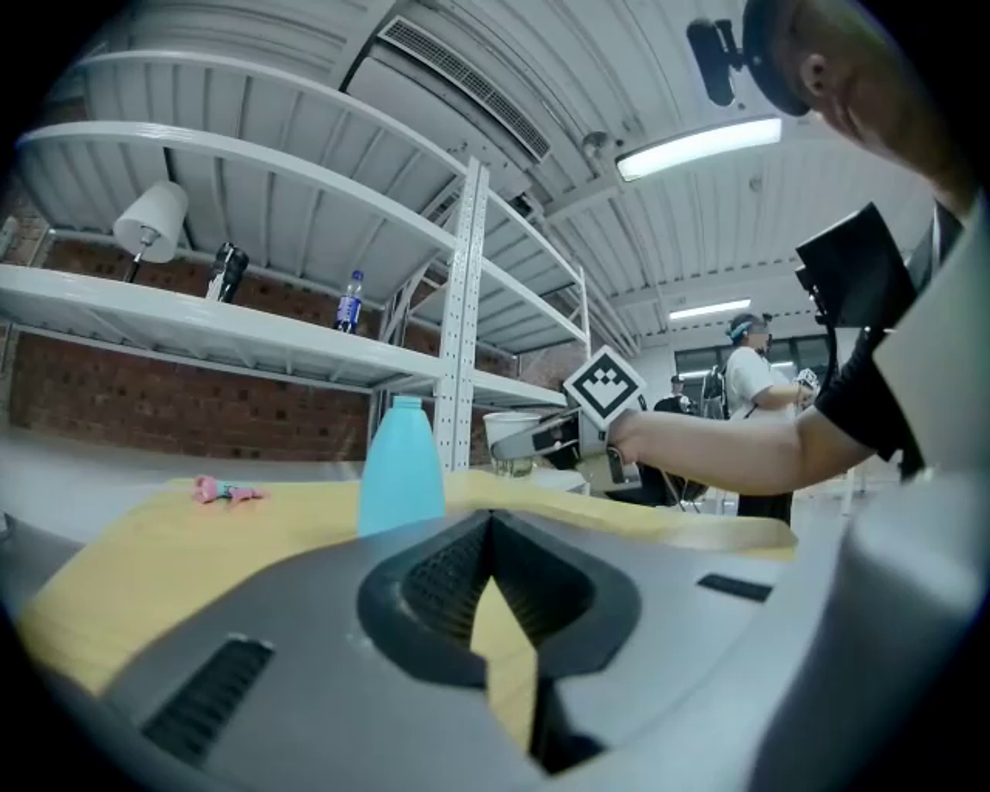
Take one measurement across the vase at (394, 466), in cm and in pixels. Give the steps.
Physical span ≈ 6.5 cm
Endpoints: (365, 466), (440, 466)
Span in the image = 440 - 365 = 75 px
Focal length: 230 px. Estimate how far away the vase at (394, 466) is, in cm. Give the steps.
Distance from the camera = focal length · physical span / span in the image = 230 · 6.5 / 75 = 19.9 cm
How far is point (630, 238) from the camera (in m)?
2.077
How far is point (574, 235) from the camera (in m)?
2.171
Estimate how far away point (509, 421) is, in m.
0.289
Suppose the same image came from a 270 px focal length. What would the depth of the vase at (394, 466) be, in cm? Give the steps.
Distance from the camera = focal length · physical span / span in the image = 270 · 6.5 / 75 = 23.4 cm
